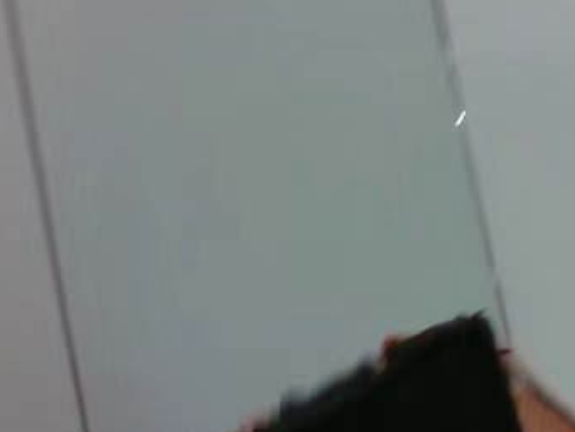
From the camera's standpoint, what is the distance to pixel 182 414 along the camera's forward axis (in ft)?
1.828

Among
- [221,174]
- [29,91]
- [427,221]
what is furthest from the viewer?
[427,221]

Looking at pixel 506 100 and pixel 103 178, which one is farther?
pixel 506 100

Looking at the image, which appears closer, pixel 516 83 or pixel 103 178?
pixel 103 178

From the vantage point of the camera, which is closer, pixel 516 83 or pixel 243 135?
pixel 243 135

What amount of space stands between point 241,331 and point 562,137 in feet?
0.971

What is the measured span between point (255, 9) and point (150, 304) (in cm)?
21.5

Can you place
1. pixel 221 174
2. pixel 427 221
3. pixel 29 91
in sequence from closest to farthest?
1. pixel 29 91
2. pixel 221 174
3. pixel 427 221

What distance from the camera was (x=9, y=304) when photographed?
0.494m

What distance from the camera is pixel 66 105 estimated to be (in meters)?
0.540

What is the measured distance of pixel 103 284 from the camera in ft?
1.759

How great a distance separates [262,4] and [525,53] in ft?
0.697

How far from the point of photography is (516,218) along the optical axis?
2.530 feet

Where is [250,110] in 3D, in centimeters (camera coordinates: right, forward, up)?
(-2.3, 64.1, 6.6)

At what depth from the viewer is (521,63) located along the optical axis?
76.0 cm

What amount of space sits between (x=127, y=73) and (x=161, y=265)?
10.9cm

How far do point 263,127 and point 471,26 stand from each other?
22.0 cm

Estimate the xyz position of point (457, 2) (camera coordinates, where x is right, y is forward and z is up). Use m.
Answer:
(0.129, 0.783, 0.162)

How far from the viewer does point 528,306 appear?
77.2cm

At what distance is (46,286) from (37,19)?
5.50 inches

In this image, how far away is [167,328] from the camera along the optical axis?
1.843 ft

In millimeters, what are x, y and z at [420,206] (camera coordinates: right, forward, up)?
(97, 751, 7)

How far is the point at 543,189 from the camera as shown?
29.83 inches
